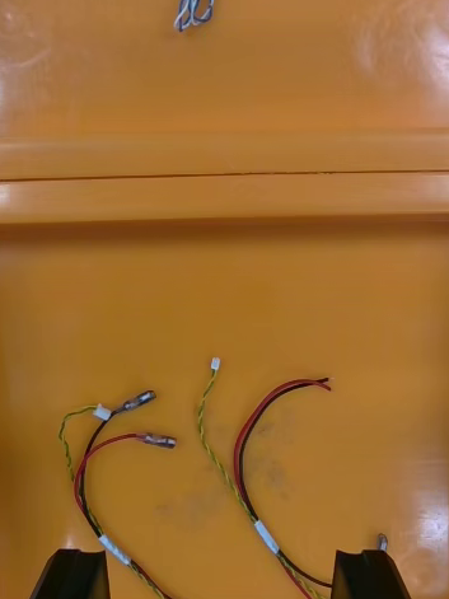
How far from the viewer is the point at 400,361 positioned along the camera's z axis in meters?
0.268

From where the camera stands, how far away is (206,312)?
26.0 centimetres

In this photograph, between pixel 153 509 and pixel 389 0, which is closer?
pixel 389 0

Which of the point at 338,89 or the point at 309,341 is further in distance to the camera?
the point at 309,341

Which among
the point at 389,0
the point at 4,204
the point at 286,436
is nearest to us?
the point at 4,204

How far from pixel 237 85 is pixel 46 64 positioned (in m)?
0.090

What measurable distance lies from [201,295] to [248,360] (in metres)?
0.043

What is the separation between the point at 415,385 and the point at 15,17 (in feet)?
0.882

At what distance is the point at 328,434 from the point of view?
0.274 meters

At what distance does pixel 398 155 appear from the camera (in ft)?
0.613

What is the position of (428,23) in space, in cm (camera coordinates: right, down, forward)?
(9.5, -12.9, 23.9)

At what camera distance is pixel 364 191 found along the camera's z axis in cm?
18.9

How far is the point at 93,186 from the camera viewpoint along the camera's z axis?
18.6 centimetres

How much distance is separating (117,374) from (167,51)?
16.0cm

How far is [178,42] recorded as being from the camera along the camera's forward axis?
0.777 ft

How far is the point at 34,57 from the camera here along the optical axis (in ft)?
0.777

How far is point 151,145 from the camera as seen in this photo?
0.185m

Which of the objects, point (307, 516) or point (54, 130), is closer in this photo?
point (54, 130)

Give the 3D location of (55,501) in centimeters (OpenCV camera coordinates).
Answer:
(-9.5, 11.4, 27.7)

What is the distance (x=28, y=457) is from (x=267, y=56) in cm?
24.0

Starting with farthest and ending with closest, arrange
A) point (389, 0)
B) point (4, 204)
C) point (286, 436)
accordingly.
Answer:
point (286, 436), point (389, 0), point (4, 204)

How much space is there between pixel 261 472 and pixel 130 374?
0.091 meters

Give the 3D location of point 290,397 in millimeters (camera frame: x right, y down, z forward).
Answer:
(36, 53, 270)
